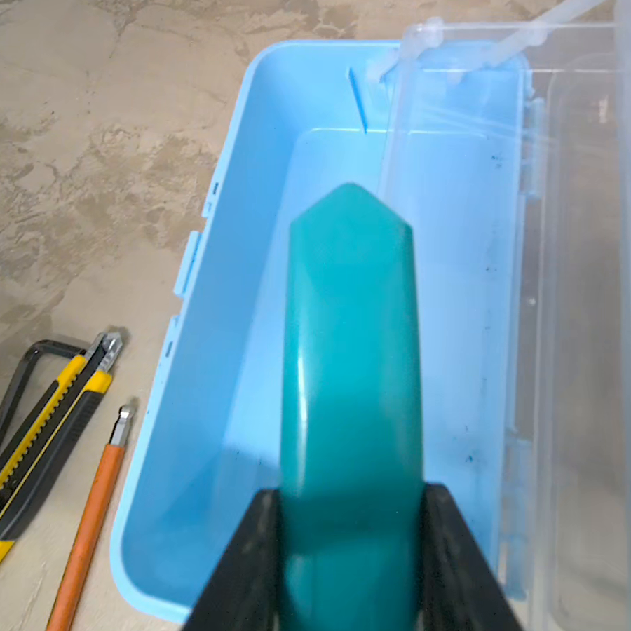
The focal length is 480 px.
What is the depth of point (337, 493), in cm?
8.1
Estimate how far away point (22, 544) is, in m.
0.28
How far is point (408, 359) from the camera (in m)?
0.09
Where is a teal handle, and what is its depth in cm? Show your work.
Pixel: (359, 553)
Edge pixels: (281, 430), (422, 432)
Span in the image = sqrt((422 - 281)**2 + (432 - 430)**2) = 141 px
Physical span ~ 2.5 cm
Distance = focal length * physical span / span in the image = 480 * 2.5 / 141 = 8.5 cm
